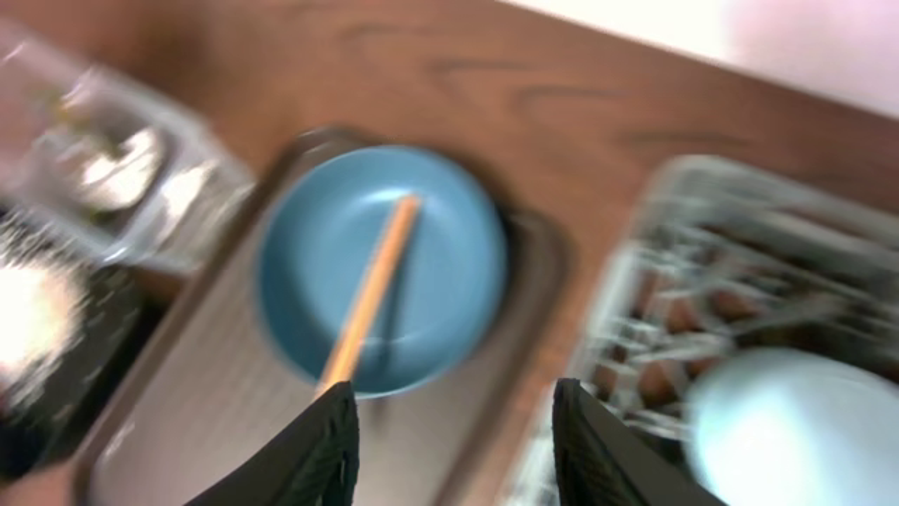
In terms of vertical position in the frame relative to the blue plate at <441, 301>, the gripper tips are further down.
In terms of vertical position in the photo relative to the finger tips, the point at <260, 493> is further down.
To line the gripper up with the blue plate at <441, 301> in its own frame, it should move 0.5 centimeters to the left and 12.7 centimeters down.
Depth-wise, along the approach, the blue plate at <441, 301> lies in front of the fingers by 26.0 centimeters.
